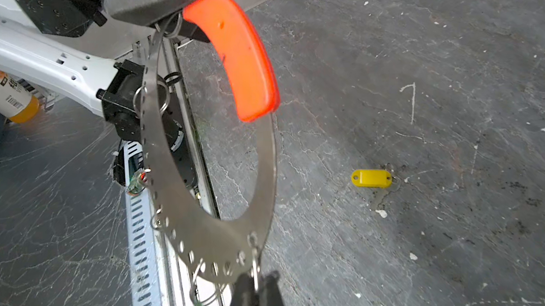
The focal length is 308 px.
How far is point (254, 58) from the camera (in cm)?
11.0
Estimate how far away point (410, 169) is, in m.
0.390
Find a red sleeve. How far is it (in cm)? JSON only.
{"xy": [242, 60], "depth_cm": 11.4}
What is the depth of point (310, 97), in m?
0.499
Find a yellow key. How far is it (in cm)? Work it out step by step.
Pixel: (371, 177)
Edge pixels: (352, 178), (393, 178)
Size in the image = 393 − 352 = 41 px
Physical size ≈ 5.1 cm
Depth = focal length × physical size / size in the image = 308 × 5.1 / 41 = 38.3 cm
